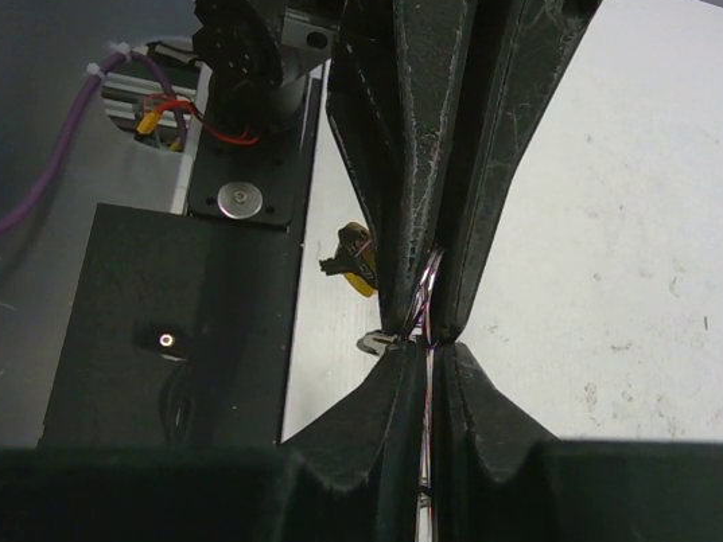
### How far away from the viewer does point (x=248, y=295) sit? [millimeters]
403mm.

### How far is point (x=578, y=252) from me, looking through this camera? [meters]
0.470m.

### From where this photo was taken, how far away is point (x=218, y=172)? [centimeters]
42.6cm.

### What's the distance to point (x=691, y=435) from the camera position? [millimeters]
430mm.

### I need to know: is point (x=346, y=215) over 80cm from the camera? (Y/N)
N.

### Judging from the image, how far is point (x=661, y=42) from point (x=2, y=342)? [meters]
0.634m.

